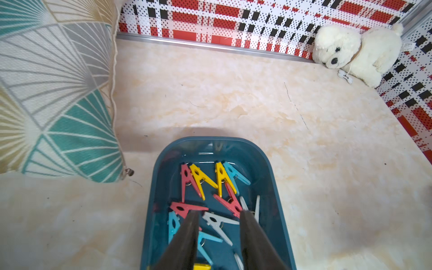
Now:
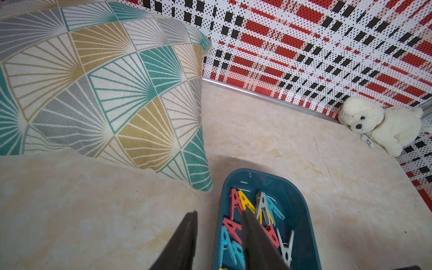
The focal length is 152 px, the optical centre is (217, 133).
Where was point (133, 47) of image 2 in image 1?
out of view
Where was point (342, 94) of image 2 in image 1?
[313, 25]
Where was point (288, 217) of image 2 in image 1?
[254, 182]
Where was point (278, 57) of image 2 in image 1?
out of view
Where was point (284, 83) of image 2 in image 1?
[244, 24]
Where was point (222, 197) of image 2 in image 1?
[152, 181]
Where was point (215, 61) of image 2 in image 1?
[150, 10]
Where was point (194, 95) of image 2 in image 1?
[76, 46]
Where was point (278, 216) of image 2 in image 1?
[243, 182]
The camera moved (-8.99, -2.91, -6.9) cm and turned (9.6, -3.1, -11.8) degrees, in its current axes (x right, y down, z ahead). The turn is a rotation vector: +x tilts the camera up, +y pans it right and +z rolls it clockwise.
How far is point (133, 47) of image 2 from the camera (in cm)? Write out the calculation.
Match in image 1: out of view, so can't triangulate
Depth ≈ 22.5 cm
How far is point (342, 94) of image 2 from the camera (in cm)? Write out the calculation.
Match in image 1: (313, 25)
Lens distortion: small, but non-square pixels can throw off triangulation
Depth ≈ 58.3 cm
